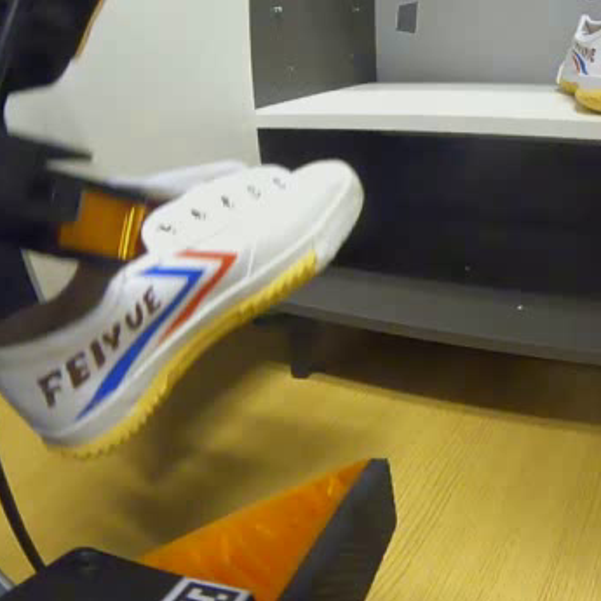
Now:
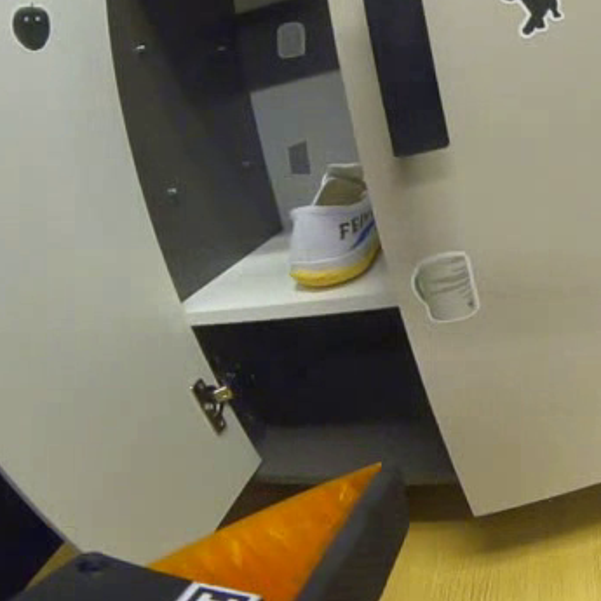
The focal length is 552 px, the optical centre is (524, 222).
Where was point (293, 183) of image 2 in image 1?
[397, 39]
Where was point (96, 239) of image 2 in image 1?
[190, 26]
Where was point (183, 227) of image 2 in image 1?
[278, 45]
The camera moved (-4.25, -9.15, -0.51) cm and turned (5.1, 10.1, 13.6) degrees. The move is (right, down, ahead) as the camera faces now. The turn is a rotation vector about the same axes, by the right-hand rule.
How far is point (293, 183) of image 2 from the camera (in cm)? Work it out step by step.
In image 1: (397, 39)
Lens distortion: too large to triangulate
Depth by eye ~ 66.8 cm
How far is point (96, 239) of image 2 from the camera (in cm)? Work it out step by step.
In image 1: (190, 26)
Lens distortion: too large to triangulate
Depth by eye ~ 33.2 cm
